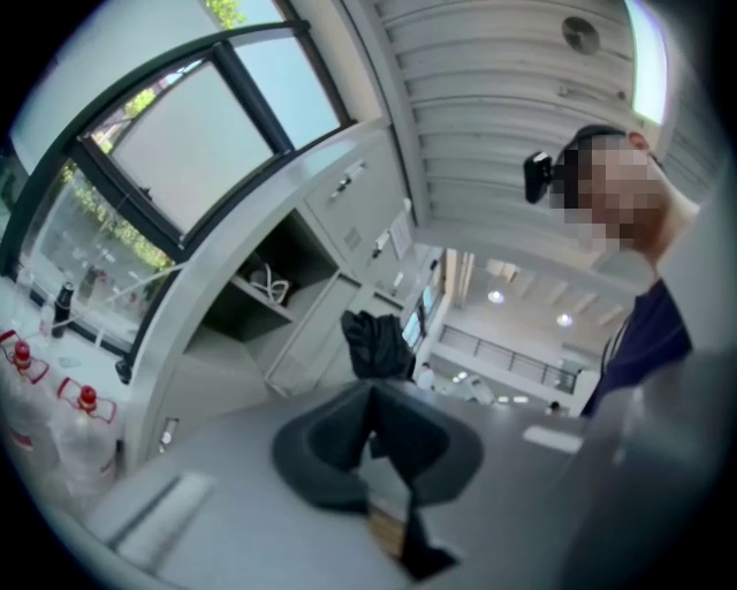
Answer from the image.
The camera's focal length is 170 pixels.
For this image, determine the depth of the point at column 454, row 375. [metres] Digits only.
5.378
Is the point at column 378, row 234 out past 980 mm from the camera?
No
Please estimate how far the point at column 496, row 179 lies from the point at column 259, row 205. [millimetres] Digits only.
1731
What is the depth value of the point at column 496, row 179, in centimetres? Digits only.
112.6
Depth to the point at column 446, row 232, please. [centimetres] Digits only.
171.6
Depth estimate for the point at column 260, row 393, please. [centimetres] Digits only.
41.3
